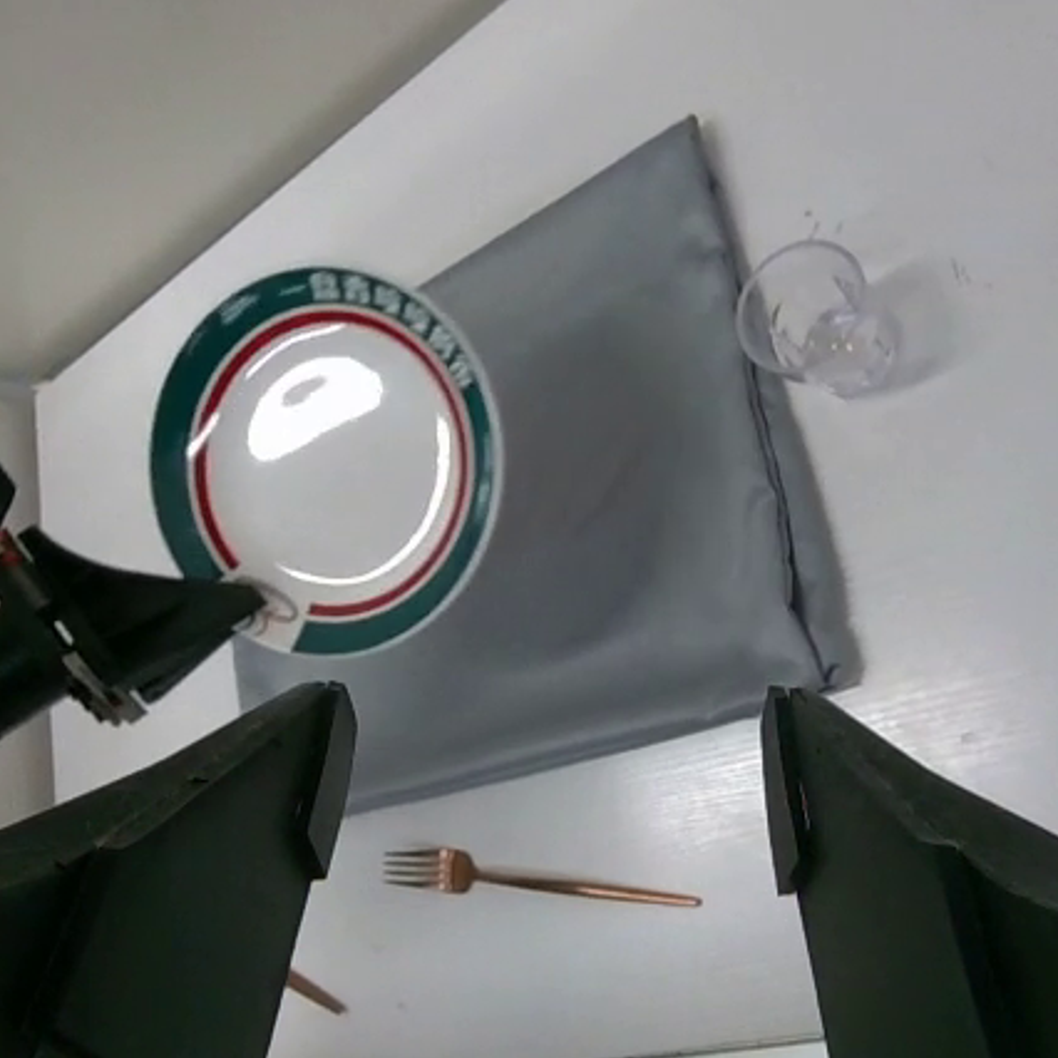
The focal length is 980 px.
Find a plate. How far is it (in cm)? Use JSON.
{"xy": [324, 440], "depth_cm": 51.6}
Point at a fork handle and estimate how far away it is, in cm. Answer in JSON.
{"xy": [565, 887], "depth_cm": 56.2}
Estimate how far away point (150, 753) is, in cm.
81.6
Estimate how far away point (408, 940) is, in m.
0.628
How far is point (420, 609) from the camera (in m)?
0.487
